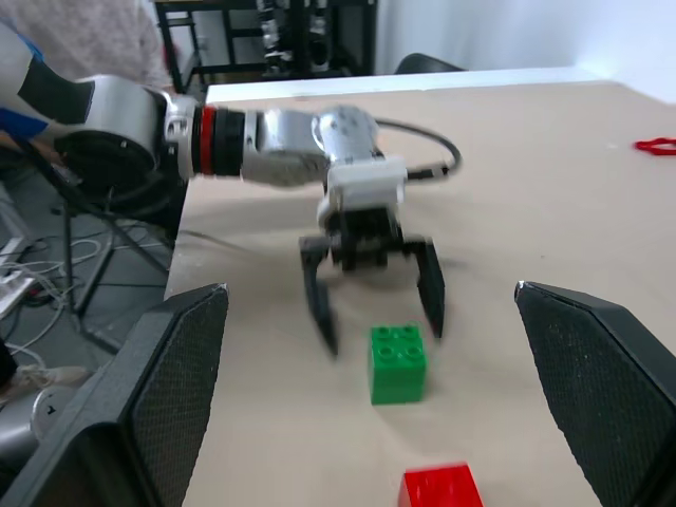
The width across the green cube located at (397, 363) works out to 3 cm.
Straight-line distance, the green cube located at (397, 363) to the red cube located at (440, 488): 7 cm.
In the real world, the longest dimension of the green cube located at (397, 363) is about 5 cm.
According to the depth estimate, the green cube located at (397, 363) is 23 cm from the camera.
